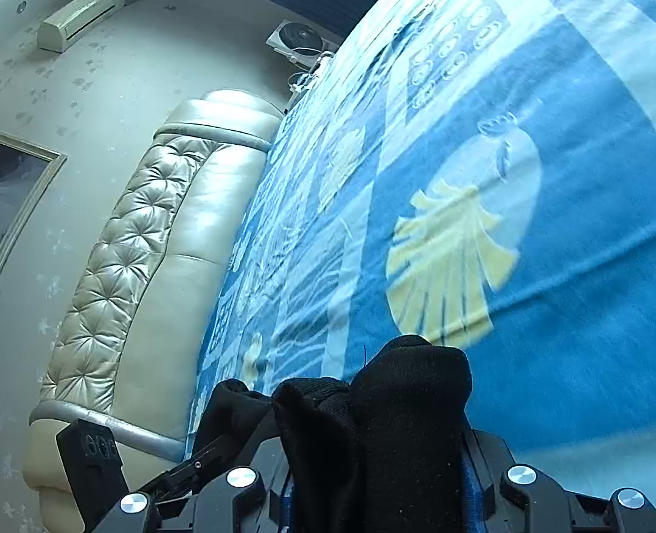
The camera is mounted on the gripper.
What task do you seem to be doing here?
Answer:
I seem to be handling a piece of black fabric over a bed, perhaps to move or fold it.
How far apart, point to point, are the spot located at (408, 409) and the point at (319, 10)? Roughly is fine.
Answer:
Just about 306 cm.
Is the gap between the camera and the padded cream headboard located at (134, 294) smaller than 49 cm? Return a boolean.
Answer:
false
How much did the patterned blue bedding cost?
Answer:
I can't tell what the bedding cost from this photo.
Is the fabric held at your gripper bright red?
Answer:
No, the fabric at my gripper is black.
